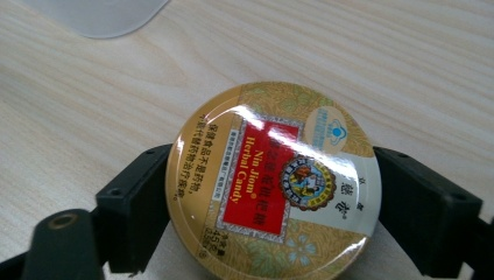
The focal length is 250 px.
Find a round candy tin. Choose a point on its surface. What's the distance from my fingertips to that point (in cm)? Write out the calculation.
Where the fingertips would meet: pixel (266, 154), depth ≈ 11.2 cm
Round candy tin: pixel (273, 179), depth ≈ 7.0 cm
Ahead = object depth - fingertip depth = 7.0 - 11.2 = -4.2 cm
Right of the fingertips ≈ -0.1 cm
Down from the fingertips ≈ 0.4 cm
Straight-line distance = √(ahead² + right² + down²) = √((-4.2)² + (-0.1)² + 0.4²) = 4.2 cm
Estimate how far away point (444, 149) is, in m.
0.109
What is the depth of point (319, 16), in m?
0.136
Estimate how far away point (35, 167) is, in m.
0.107
